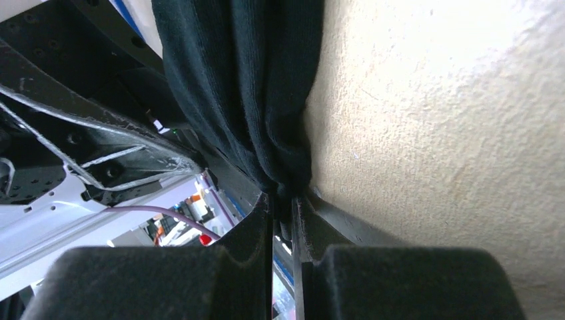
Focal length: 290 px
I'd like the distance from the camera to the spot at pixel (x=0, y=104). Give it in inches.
5.8 inches

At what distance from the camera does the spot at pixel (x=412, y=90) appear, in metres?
0.059 metres

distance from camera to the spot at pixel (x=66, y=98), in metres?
0.150 metres

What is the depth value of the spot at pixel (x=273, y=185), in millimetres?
135 millimetres

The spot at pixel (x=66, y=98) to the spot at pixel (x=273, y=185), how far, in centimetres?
11.9 centimetres

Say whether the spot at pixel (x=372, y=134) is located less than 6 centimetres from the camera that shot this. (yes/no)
no

